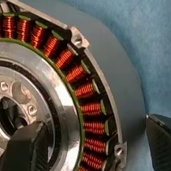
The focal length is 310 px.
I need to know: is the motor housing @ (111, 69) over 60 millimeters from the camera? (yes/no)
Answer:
Yes
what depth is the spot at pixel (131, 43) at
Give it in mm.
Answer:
115
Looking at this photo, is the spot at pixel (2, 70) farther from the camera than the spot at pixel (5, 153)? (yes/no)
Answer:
Yes
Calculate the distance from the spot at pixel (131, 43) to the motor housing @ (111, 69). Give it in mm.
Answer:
16
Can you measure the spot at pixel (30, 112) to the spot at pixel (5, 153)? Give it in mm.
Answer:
35
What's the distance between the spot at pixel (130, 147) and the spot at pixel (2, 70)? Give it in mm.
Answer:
54
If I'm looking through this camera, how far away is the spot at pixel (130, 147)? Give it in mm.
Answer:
110
